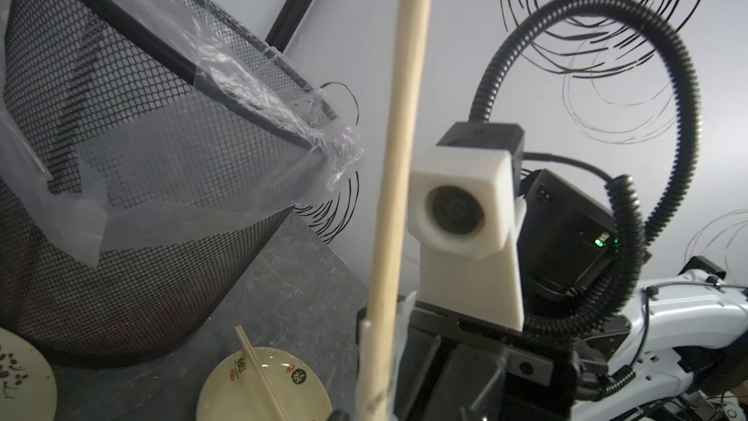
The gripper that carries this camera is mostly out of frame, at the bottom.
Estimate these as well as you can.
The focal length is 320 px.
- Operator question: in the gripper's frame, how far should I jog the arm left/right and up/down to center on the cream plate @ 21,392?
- 11.0 inches left and 4.4 inches down
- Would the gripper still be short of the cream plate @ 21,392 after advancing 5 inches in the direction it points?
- No
